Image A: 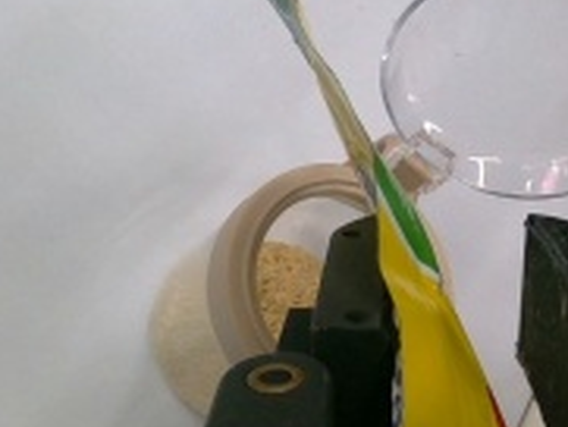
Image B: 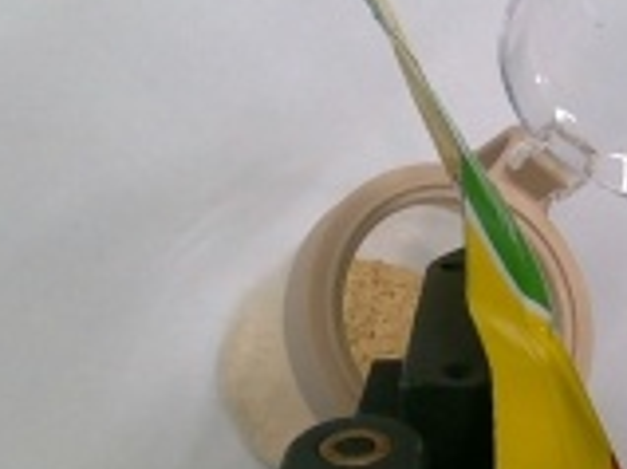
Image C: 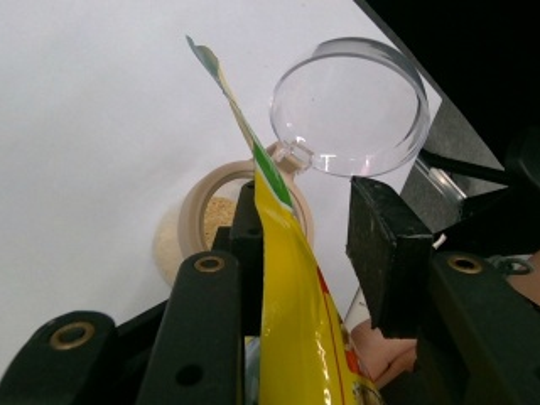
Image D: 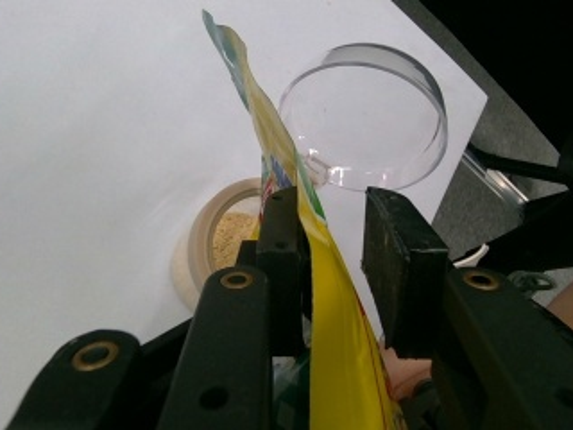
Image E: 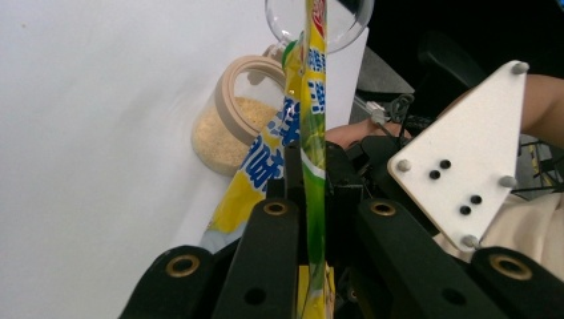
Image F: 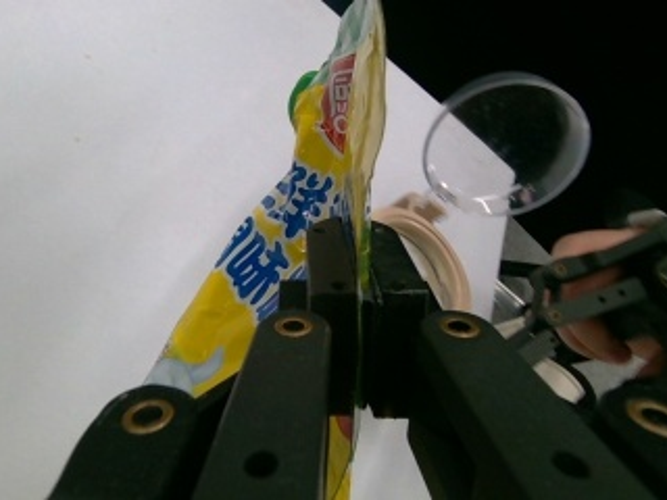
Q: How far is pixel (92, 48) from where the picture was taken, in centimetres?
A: 30.1 centimetres.
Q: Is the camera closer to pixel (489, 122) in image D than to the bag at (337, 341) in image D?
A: No.
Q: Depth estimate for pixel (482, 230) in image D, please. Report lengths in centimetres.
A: 127.7 centimetres.
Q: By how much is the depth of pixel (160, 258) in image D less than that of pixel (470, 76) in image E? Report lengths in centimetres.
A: 15.4 centimetres.
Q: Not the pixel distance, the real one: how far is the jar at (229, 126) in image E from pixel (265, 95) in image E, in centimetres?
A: 6.0 centimetres.
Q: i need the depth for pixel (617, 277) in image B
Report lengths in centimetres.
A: 33.9 centimetres.
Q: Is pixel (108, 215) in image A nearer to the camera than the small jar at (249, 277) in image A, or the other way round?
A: The small jar at (249, 277) in image A.
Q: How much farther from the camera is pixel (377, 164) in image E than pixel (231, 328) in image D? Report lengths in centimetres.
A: 11.4 centimetres.
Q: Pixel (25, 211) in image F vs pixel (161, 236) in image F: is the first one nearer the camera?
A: Yes.
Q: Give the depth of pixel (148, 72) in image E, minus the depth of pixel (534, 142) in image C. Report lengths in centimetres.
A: -8.1 centimetres.
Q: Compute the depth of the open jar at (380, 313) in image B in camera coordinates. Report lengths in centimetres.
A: 29.7 centimetres.
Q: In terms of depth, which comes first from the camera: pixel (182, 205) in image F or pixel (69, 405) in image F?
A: Pixel (69, 405) in image F.
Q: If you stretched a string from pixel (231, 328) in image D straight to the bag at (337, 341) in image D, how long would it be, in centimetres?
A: 2.4 centimetres.
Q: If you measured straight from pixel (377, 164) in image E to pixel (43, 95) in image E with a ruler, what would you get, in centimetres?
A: 26.4 centimetres.
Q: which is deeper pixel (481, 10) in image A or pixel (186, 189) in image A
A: Pixel (186, 189) in image A.
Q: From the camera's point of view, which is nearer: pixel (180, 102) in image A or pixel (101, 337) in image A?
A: Pixel (101, 337) in image A.
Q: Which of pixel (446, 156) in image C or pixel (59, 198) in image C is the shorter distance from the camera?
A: Pixel (59, 198) in image C.
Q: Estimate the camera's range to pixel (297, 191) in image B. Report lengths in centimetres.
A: 30.7 centimetres.
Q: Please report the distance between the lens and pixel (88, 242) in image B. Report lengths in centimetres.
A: 28.2 centimetres.
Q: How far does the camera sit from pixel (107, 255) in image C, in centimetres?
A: 25.4 centimetres.
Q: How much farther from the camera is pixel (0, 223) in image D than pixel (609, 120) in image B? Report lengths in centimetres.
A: 3.6 centimetres.
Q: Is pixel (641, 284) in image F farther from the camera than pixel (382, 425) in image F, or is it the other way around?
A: Pixel (382, 425) in image F.
